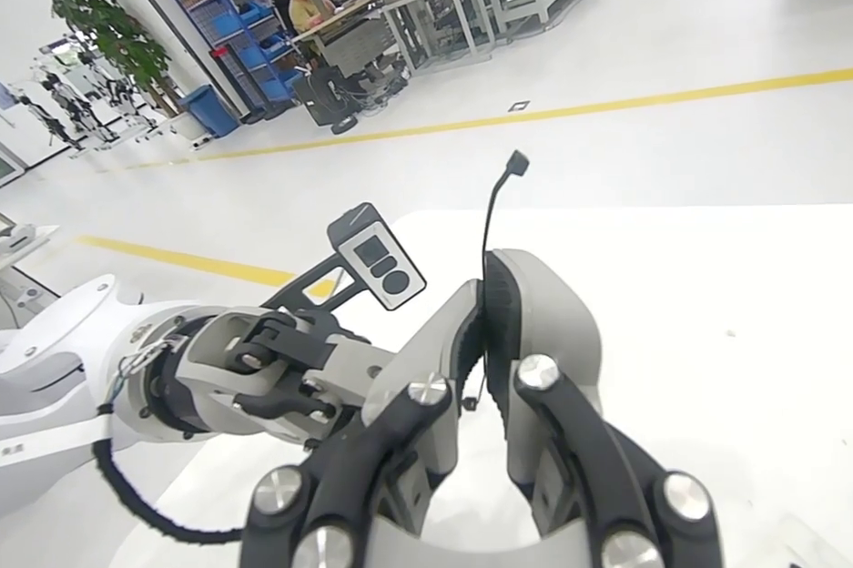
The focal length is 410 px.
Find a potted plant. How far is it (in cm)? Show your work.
Pixel: (109, 22)
Endpoints: (104, 55), (135, 19)
Span in pixels = sqrt((135 - 104)^2 + (55 - 19)^2) = 48 px
Physical span: about 50.1 cm
Distance from the camera = focal length * physical span / span in pixels = 410 * 50.1 / 48 = 427.9 cm
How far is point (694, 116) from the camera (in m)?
1.858
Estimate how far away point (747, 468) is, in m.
0.283
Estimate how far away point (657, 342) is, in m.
0.377
